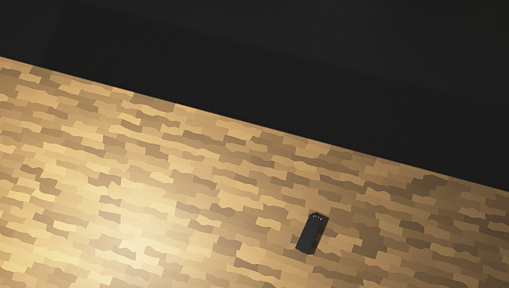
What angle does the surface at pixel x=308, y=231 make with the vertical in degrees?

90

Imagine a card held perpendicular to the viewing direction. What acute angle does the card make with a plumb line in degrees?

77

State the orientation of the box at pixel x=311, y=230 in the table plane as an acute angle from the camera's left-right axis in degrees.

64

